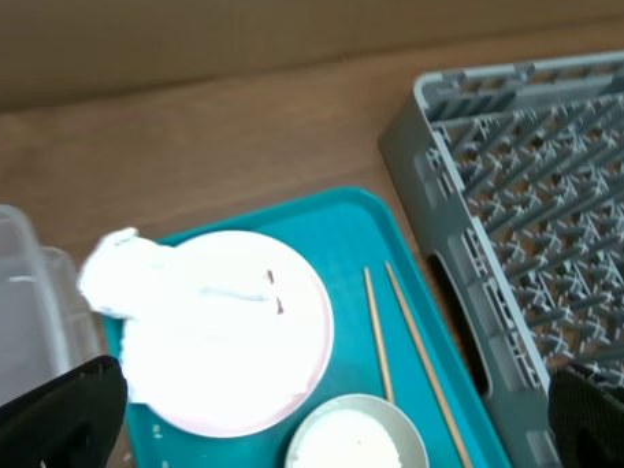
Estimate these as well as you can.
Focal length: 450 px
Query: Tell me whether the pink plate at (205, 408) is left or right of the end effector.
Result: left
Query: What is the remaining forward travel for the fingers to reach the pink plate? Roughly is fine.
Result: 209 millimeters
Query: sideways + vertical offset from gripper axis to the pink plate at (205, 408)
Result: left by 118 millimeters, then down by 248 millimeters
